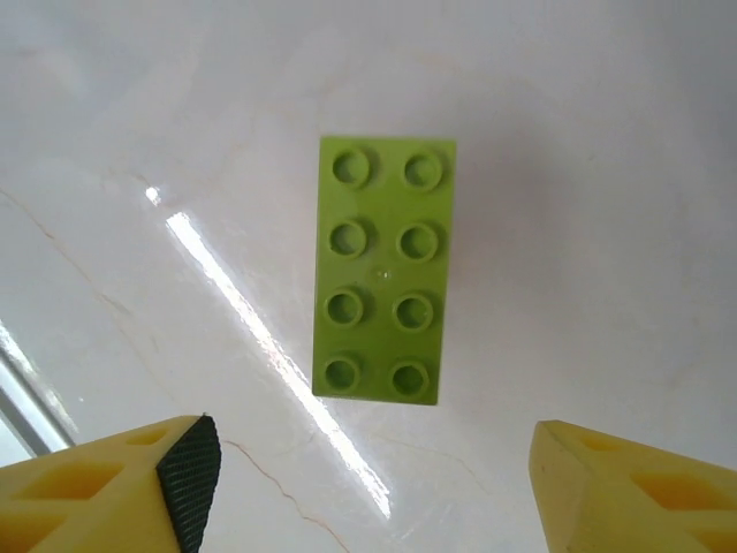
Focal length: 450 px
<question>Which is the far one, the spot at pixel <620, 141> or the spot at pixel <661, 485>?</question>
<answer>the spot at pixel <620, 141></answer>
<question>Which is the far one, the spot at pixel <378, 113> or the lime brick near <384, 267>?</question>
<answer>the spot at pixel <378, 113></answer>
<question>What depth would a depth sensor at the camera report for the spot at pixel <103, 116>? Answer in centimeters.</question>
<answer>18.6cm</answer>
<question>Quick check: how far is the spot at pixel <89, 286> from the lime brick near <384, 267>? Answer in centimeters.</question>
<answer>15.5cm</answer>
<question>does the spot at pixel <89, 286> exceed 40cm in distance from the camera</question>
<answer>nope</answer>
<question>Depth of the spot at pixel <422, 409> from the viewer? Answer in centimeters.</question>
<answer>18.9cm</answer>
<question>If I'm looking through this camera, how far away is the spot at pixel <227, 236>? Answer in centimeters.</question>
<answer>18.8cm</answer>
